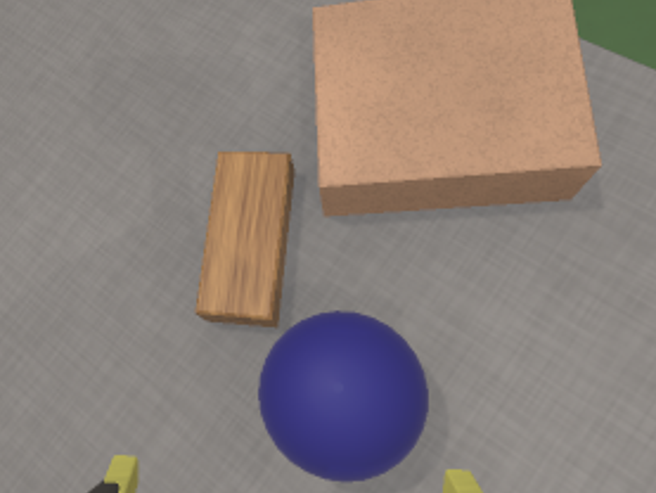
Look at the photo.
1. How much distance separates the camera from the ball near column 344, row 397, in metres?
0.174m
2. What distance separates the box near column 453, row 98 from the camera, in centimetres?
22.9cm
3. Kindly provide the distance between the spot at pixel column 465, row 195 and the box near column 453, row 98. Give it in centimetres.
3.7cm
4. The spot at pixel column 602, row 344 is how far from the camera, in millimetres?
232mm
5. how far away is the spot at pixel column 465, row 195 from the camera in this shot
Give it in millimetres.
238mm
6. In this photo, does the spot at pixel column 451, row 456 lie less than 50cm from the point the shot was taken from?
Yes
